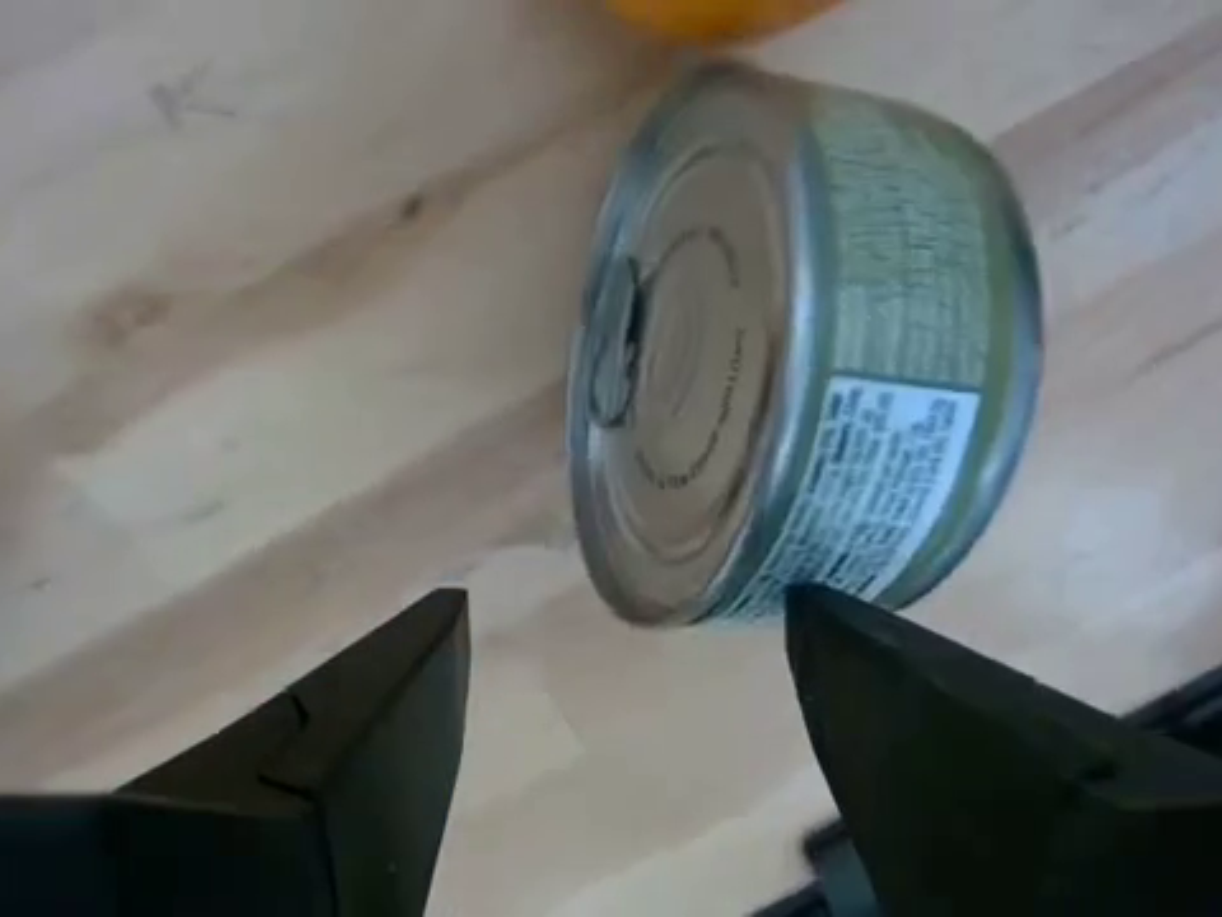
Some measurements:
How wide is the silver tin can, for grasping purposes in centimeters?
7.5
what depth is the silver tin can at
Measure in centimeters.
10.0
